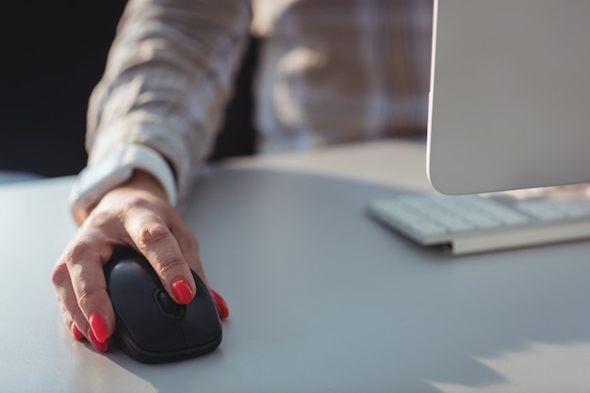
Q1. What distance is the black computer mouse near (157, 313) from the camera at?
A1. The black computer mouse near (157, 313) sits about 0.663 m away.

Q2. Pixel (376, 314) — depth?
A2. Estimated at 0.728 m.

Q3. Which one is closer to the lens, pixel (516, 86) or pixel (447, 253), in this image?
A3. That's pixel (516, 86).

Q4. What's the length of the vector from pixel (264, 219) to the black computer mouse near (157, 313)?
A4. I'd say 0.290 m.

